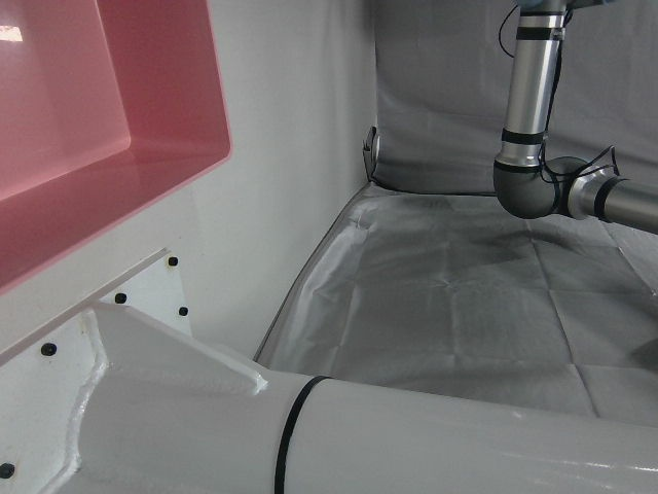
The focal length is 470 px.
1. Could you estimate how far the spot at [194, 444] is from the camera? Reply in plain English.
It's roughly 35.4 cm from the lens.
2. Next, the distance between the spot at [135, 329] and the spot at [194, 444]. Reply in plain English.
Looks like 10.5 cm.
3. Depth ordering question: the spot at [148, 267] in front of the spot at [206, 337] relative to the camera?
Yes.
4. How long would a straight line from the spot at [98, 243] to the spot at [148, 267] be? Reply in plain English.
Somewhere around 6.6 cm.
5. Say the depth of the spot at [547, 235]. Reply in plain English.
Around 110.4 cm.
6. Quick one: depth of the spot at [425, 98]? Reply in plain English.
Maybe 137.9 cm.
